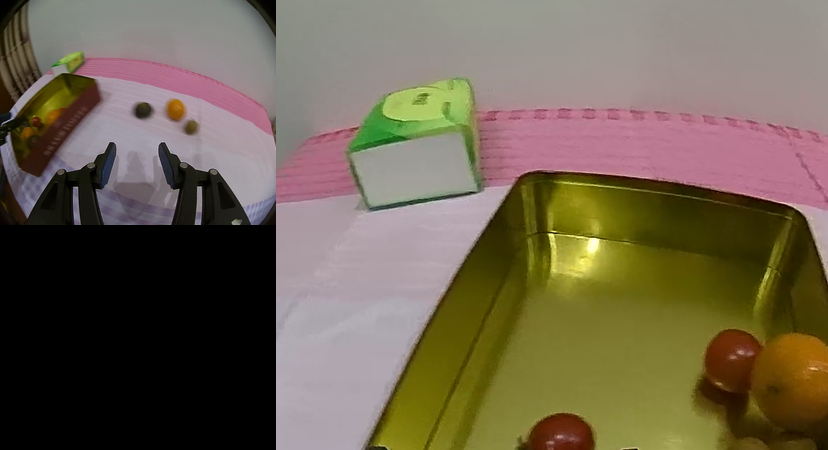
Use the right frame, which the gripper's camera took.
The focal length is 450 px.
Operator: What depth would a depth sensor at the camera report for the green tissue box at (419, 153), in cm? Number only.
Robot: 32.7
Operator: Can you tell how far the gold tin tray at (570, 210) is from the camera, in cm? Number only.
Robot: 28.4
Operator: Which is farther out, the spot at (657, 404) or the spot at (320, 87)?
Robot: spot at (320, 87)
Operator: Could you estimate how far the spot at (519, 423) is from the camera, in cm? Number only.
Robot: 18.6
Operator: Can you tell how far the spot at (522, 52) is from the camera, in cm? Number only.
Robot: 45.1
